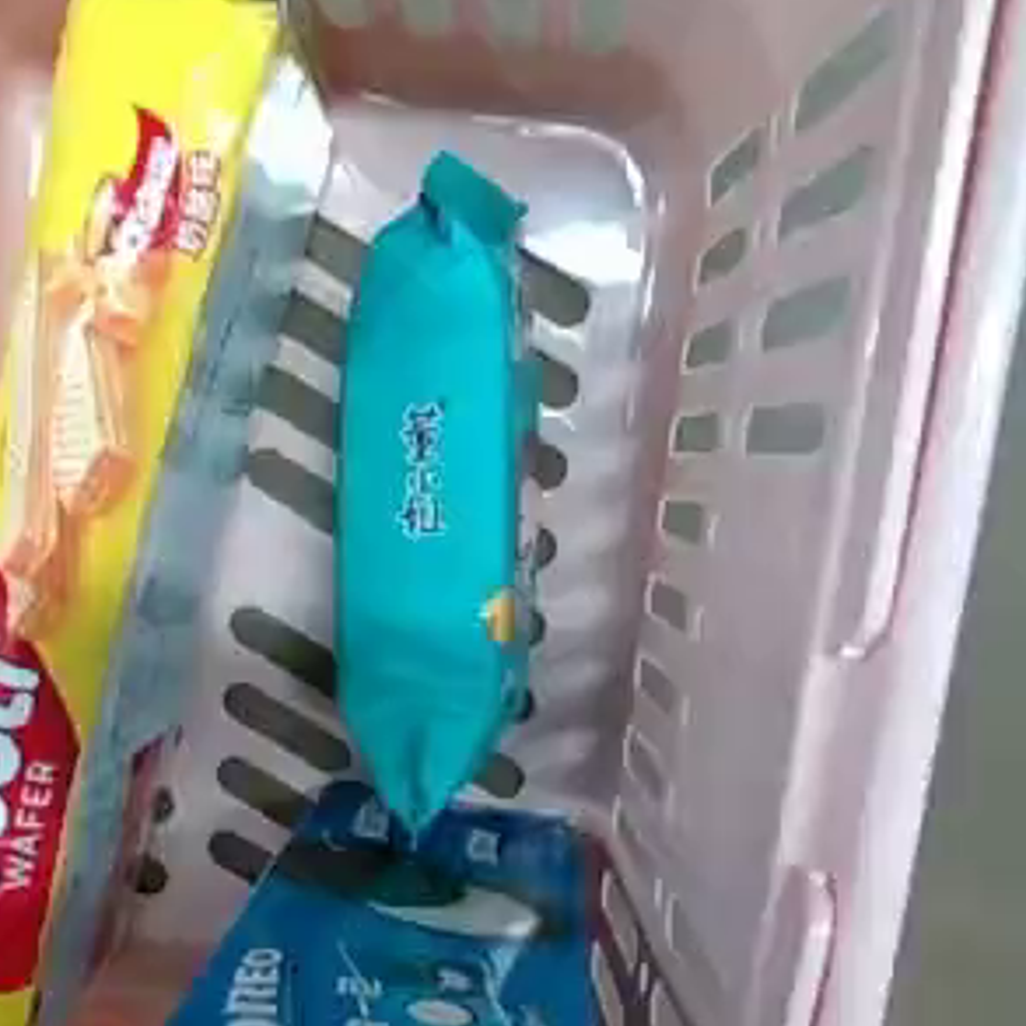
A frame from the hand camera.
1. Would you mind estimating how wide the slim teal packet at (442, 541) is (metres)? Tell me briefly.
Somewhere near 0.036 m.
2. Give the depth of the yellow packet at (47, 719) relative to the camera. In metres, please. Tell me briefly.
The depth is 0.227 m.
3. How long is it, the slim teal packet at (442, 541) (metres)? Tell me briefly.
About 0.131 m, I think.
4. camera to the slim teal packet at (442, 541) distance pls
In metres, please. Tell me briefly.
It's about 0.268 m away.
